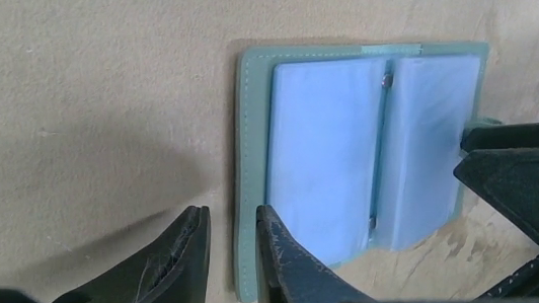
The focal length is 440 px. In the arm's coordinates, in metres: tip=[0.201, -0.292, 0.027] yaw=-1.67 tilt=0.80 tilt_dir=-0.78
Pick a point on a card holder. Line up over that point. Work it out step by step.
Card holder: pixel (354, 112)
Going straight down, the gripper lands at: (205, 198)
Error right in the picture ≈ 0.067 m
Error up in the picture ≈ 0.028 m
Picture right, in the arm's axes = (cos(yaw), sin(yaw)) = (cos(-1.67), sin(-1.67)) = (-0.099, -0.995)
Picture up, in the arm's axes = (-sin(yaw), cos(yaw)) = (0.995, -0.099)
Move = error right × picture right + error up × picture up = 0.067 × (-0.099, -0.995) + 0.028 × (0.995, -0.099) = (0.021, -0.069) m
New position = tip + move = (0.201, -0.292) + (0.021, -0.069) = (0.222, -0.361) m
Length of the move = √(0.021² + (-0.069)²) = 0.072 m
Lined up before moving (within 0.02 m)? 0.072 ≥ 0.02, so no
